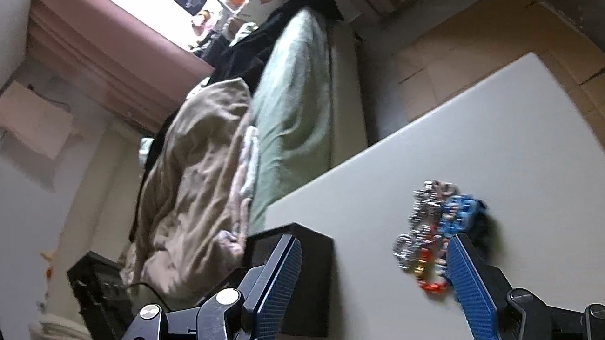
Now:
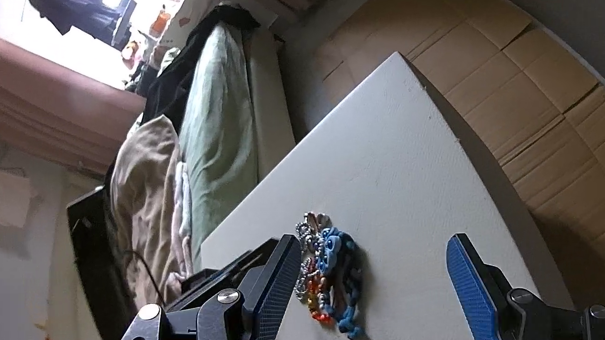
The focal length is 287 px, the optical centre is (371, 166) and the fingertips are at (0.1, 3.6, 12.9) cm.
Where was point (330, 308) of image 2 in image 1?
[444, 277]
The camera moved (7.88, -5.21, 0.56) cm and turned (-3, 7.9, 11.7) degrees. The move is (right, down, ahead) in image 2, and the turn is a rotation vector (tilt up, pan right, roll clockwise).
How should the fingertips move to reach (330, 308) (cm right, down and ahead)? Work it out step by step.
In image 1: (444, 277)
Lens distortion: too large to triangulate
Depth by eye ≈ 20.4 cm
Right of the camera ≈ -3.2 cm
Down from the camera ≈ 11.1 cm
From the fingertips = (right, down, depth) - fingertips = (-3.2, 11.1, 20.4) - (0.1, 3.6, 12.9) = (-3.3, 7.5, 7.5) cm
If I closed now, would that point be between the fingertips? no
